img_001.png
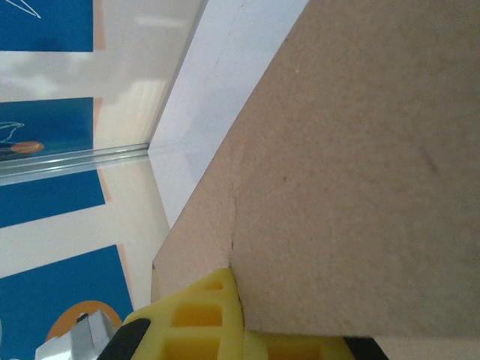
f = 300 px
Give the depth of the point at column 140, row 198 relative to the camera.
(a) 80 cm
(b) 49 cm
a
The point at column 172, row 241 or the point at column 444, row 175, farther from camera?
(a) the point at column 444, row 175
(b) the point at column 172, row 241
b
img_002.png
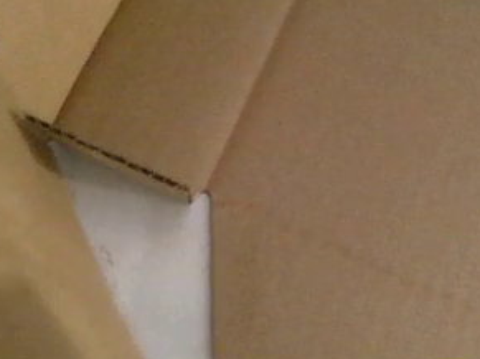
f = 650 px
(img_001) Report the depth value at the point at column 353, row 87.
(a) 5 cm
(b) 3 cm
a
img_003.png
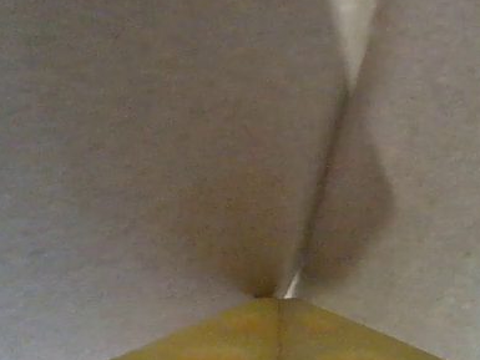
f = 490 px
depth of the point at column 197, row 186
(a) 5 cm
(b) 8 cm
b
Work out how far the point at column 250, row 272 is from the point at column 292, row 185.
2 cm
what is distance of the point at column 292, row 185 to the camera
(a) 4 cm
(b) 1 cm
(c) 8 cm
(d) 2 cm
c
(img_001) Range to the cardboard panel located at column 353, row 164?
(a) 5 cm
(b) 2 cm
a
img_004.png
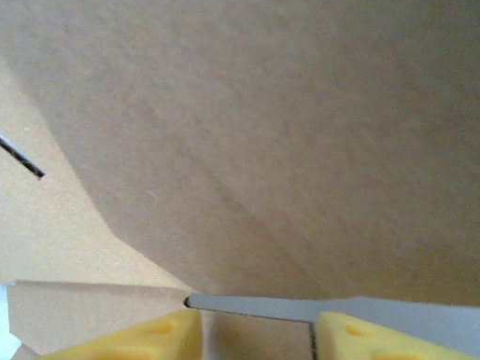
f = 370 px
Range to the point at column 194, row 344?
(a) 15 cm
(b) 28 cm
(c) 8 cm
c
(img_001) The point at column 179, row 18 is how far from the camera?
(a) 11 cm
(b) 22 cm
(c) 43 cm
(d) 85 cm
c
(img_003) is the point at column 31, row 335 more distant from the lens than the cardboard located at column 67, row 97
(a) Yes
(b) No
a
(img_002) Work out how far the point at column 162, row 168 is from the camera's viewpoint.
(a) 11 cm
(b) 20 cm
b
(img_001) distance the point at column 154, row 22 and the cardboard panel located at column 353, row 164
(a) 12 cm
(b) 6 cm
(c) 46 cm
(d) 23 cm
c
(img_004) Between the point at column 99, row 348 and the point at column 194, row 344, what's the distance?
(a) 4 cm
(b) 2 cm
b
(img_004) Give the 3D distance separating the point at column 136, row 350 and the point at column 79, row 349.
1 cm
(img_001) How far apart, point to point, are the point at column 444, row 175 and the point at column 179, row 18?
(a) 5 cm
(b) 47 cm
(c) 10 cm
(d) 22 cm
b
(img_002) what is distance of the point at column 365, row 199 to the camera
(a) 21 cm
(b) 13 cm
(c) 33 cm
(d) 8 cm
a
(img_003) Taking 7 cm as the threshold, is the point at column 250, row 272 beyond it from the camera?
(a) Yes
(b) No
a
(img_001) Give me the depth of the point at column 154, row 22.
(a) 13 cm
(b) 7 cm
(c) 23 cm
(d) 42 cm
d
